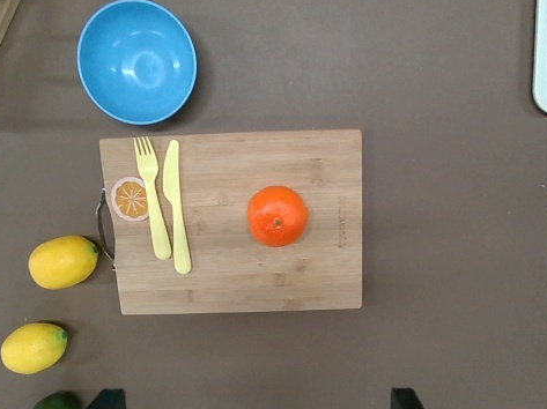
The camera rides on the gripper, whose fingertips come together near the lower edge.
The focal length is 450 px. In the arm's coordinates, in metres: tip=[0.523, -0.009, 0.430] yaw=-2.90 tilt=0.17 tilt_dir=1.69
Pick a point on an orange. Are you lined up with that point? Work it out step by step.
Orange: at (278, 212)
Going straight down, the gripper lands at: (285, 200)
Gap right in the picture ≈ -0.008 m
Gap up in the picture ≈ -0.011 m
Picture right, in the arm's axes = (cos(yaw), sin(yaw)) = (cos(-2.90), sin(-2.90)) = (-0.971, -0.239)
Picture up, in the arm's axes = (-sin(yaw), cos(yaw)) = (0.239, -0.971)
Move = gap right × picture right + gap up × picture up = -0.008 × (-0.971, -0.239) + (-0.011) × (0.239, -0.971) = (0.005, 0.013) m
Target = tip + move = (0.523, -0.009) + (0.005, 0.013) = (0.528, 0.004) m
Length of the move = √(0.005² + 0.013²) = 0.014 m
Lined up (within 0.02 m)? 0.014 < 0.02, so yes
